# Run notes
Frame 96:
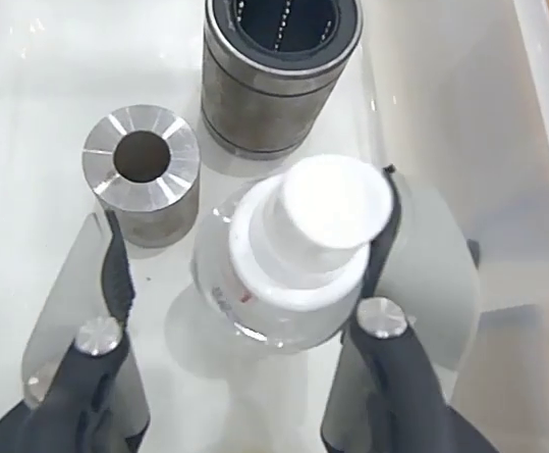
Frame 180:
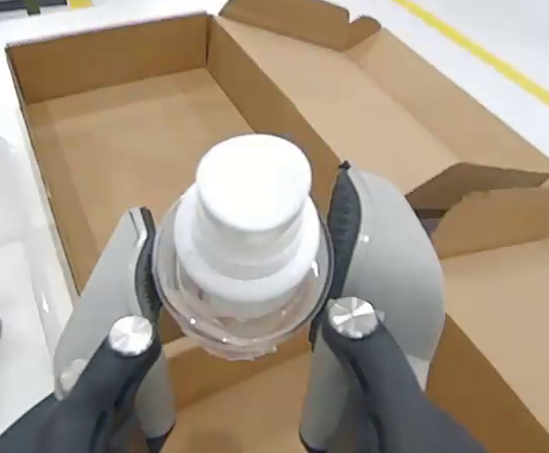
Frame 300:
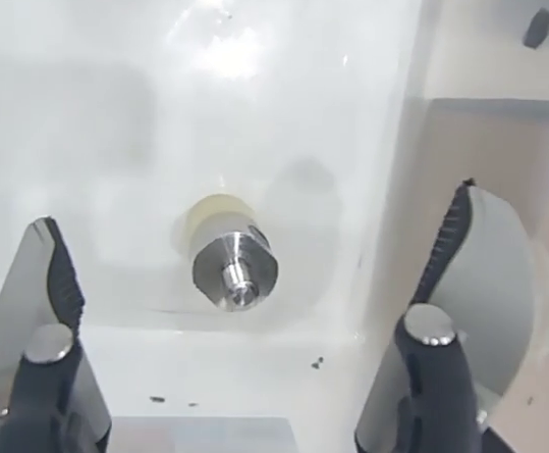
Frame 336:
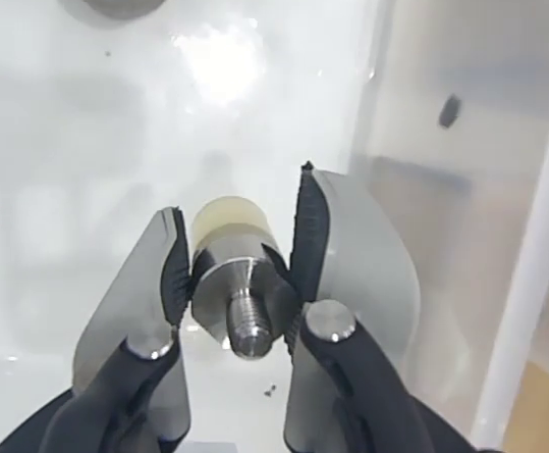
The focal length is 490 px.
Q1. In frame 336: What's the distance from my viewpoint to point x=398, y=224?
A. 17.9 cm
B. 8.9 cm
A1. A

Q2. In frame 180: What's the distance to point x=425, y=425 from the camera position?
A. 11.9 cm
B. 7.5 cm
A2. B

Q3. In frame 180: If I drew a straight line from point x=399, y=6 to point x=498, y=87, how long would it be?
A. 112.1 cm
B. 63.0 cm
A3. B

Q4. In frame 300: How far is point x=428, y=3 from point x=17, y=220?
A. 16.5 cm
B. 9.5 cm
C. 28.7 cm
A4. A

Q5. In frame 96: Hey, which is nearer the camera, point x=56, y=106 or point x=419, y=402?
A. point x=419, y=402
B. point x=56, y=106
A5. A

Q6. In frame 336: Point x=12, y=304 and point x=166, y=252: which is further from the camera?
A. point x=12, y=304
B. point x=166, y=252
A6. A

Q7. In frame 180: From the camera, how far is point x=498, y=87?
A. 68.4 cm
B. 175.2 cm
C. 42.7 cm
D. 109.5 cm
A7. B

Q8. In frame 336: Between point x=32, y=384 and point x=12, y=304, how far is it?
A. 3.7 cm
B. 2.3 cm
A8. A

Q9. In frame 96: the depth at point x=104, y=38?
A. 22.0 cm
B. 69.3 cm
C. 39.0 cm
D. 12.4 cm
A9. A

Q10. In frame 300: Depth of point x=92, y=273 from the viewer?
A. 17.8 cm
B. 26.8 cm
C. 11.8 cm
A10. A

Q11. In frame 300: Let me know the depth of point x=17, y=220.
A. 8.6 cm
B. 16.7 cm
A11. B

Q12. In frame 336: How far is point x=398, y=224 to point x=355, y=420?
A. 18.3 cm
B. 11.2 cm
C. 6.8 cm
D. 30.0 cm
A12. B

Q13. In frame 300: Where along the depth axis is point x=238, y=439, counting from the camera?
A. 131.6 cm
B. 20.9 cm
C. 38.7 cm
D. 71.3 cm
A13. B

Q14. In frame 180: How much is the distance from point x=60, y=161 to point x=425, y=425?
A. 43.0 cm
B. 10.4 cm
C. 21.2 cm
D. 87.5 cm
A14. A

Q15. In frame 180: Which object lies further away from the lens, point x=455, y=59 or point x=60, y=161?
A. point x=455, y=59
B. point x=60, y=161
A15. A

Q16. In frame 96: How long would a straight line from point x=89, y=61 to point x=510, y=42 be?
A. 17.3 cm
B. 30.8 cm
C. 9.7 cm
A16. A

